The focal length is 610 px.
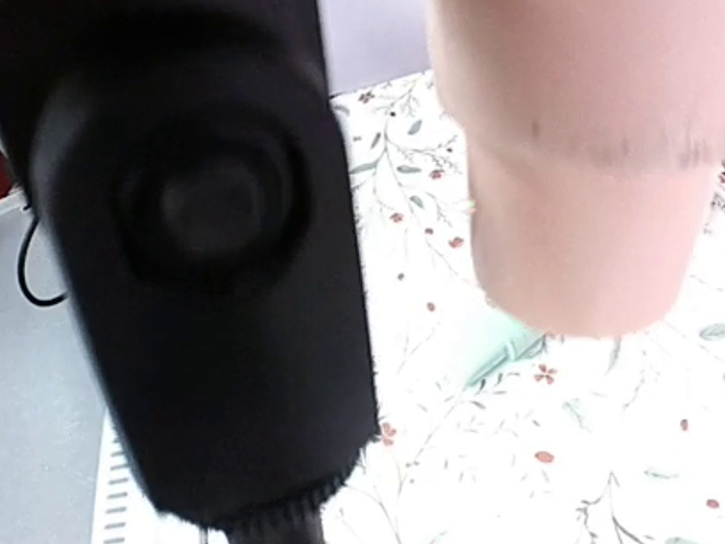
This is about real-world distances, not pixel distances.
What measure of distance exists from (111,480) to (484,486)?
24.6 centimetres

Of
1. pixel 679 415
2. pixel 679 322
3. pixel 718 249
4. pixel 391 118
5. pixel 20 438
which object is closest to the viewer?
pixel 679 415

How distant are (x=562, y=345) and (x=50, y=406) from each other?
0.383 metres

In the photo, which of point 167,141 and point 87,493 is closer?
point 167,141

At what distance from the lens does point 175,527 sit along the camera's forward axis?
339 millimetres

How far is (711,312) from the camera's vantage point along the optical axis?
348 millimetres

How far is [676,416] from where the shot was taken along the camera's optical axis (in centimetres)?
31.2

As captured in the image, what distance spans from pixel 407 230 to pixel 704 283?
0.730 ft

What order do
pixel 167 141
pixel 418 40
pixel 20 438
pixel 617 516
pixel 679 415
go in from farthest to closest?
pixel 418 40, pixel 20 438, pixel 679 415, pixel 617 516, pixel 167 141

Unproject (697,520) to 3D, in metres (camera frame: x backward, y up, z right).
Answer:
(-0.270, -0.128, 0.180)

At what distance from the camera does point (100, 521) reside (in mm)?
351

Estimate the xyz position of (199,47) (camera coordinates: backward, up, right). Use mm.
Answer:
(-39, 16, -11)

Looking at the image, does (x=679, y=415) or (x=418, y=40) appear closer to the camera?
(x=679, y=415)

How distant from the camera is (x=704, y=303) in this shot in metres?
0.353

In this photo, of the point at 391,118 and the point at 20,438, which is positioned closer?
the point at 20,438

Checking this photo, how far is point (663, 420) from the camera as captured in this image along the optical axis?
1.028ft

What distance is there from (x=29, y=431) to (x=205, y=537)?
194 mm

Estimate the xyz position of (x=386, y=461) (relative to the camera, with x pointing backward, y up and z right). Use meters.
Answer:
(-0.342, -0.110, 0.015)

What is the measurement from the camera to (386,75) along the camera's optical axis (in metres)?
0.691

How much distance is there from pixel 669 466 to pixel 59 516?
1.279 ft

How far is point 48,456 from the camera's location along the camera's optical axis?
1.307 feet

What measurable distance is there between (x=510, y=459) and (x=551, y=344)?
0.082 m

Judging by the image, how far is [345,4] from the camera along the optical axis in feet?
2.048
